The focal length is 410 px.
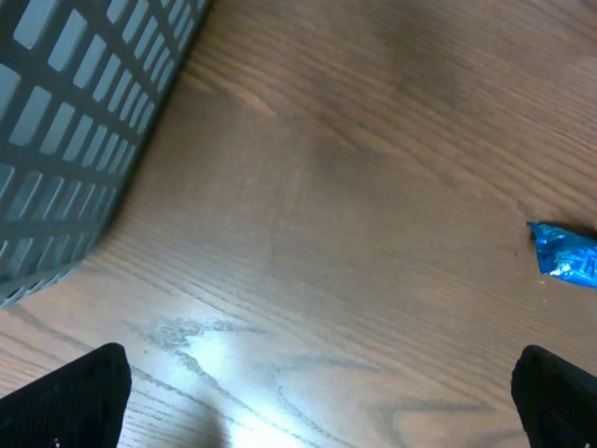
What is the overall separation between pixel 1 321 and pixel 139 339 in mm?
116

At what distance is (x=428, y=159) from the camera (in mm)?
373

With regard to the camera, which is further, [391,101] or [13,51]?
[391,101]

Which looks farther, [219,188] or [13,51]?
[219,188]

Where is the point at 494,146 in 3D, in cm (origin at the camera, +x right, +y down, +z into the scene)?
(18.8, -7.4, 37.7)

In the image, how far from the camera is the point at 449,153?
1.229 feet

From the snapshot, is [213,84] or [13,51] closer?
[13,51]

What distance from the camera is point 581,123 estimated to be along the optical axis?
0.38m

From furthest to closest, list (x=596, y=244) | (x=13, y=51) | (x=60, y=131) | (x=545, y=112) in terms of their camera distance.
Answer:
(x=545, y=112) → (x=596, y=244) → (x=60, y=131) → (x=13, y=51)

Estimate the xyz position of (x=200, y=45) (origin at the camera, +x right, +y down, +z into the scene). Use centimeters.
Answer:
(-8.7, -16.0, 36.5)

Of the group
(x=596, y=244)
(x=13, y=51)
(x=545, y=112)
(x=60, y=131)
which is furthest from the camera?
(x=545, y=112)

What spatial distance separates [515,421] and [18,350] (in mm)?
454

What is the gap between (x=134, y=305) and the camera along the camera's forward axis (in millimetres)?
359

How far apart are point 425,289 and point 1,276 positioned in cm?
31.7

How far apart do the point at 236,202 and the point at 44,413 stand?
0.30 metres

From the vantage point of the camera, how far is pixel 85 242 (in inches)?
12.75

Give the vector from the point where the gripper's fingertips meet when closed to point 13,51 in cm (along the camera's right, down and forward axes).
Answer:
(-11.2, -9.9, 6.2)

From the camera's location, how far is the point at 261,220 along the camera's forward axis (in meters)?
0.36

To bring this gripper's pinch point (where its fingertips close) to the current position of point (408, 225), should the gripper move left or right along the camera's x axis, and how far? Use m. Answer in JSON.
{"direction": "right", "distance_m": 0.099}

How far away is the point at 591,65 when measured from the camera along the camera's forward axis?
0.38m

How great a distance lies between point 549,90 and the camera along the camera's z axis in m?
0.38

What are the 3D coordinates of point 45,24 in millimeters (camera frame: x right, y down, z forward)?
(-103, -81, 168)

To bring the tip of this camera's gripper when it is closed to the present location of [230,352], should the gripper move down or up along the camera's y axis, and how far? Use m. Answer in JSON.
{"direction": "down", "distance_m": 0.081}

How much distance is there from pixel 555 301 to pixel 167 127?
39.8 cm

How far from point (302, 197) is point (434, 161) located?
12.9 centimetres

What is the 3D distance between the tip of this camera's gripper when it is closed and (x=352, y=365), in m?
0.29

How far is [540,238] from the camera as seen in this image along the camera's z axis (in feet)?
1.20
